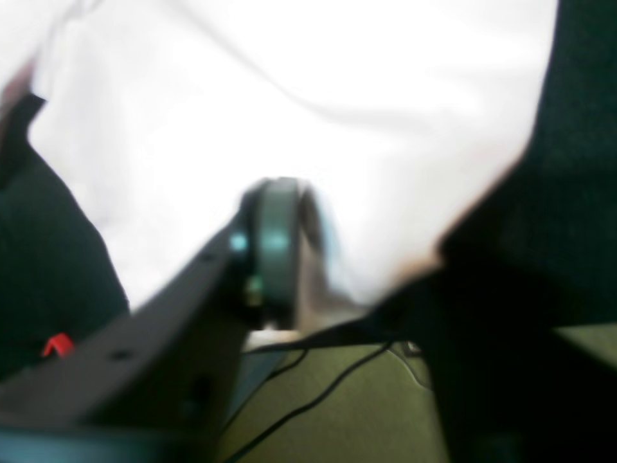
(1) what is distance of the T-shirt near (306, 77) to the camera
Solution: About 11.5 cm
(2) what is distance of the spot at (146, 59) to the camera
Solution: About 14.5 cm
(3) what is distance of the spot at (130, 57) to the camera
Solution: About 14.9 cm
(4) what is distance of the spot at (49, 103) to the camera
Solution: About 18.3 cm
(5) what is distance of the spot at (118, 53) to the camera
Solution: About 15.1 cm
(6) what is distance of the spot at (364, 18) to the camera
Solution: About 10.1 cm
